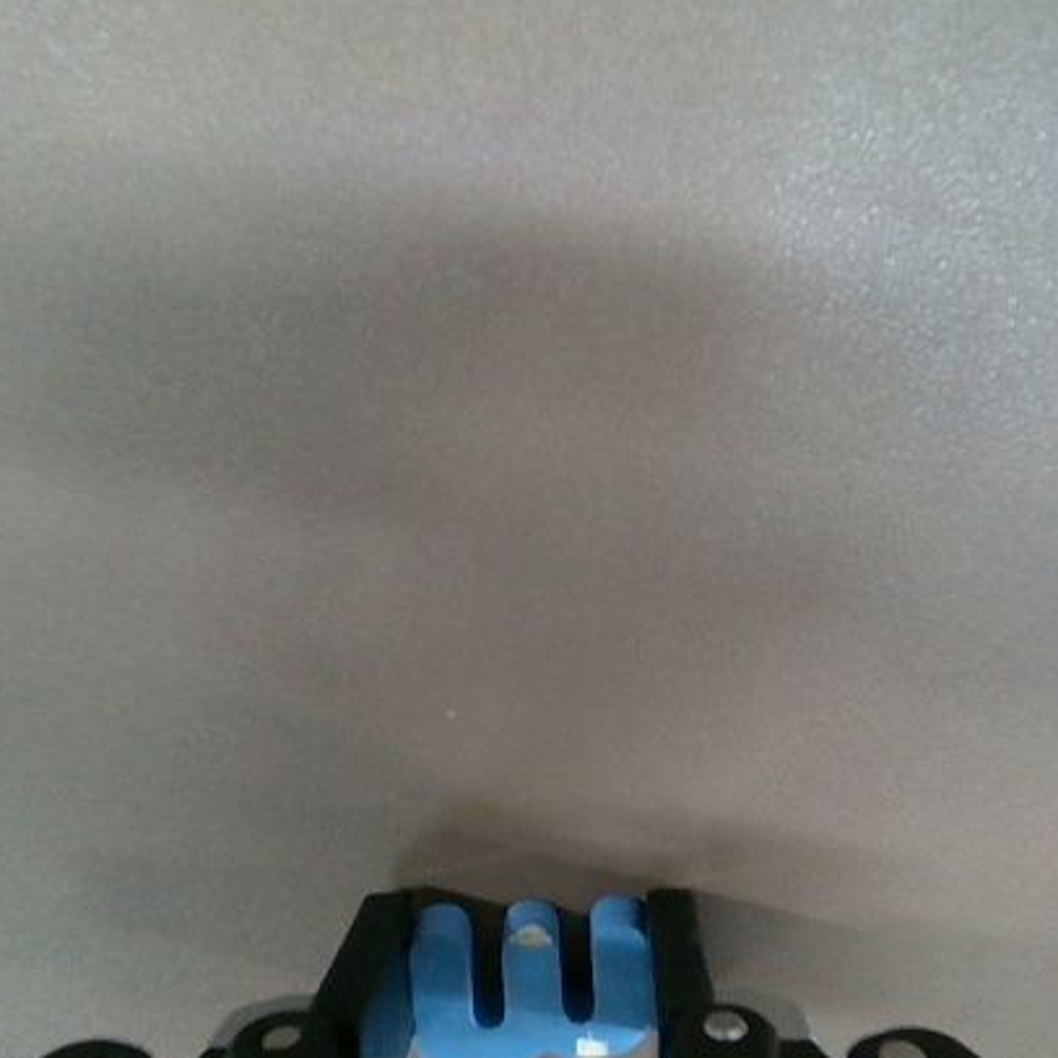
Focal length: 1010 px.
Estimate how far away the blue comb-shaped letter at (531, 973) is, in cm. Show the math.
Actual size ~ 2.1 cm
Endpoints: (528, 904), (535, 1057)
Size in pixels = sqrt((535 - 528)**2 + (1057 - 904)**2) = 153 px
Depth = focal length * actual size / size in pixels = 1010 * 2.1 / 153 = 13.9 cm
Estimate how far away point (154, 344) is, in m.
0.14
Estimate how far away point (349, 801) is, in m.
0.15
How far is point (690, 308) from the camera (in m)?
0.13
